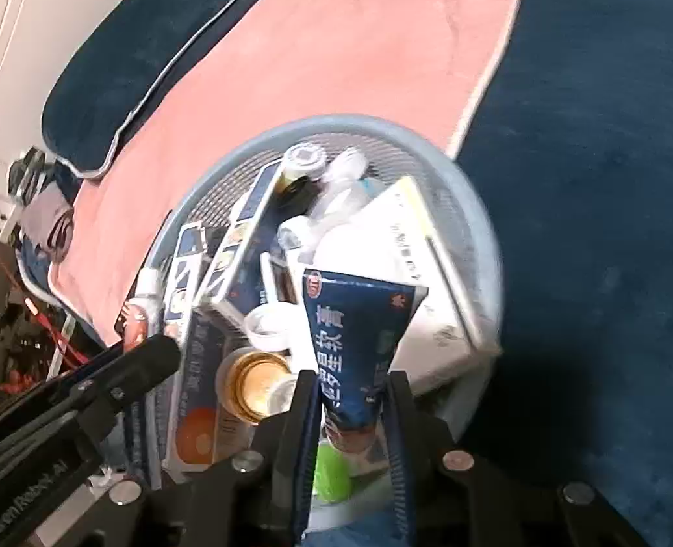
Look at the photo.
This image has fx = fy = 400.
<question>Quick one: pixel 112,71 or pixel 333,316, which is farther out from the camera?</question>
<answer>pixel 112,71</answer>
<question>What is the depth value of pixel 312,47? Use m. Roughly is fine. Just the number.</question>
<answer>0.43</answer>
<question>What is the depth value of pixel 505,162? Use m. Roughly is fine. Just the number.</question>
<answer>0.26</answer>
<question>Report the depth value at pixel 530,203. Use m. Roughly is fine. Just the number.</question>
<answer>0.24</answer>
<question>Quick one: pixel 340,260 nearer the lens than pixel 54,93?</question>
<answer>yes</answer>
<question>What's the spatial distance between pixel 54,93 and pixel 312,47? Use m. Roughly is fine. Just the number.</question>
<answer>0.58</answer>
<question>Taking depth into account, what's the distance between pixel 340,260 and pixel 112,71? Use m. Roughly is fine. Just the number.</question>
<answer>0.63</answer>
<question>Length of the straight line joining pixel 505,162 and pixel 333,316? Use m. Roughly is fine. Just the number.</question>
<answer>0.23</answer>
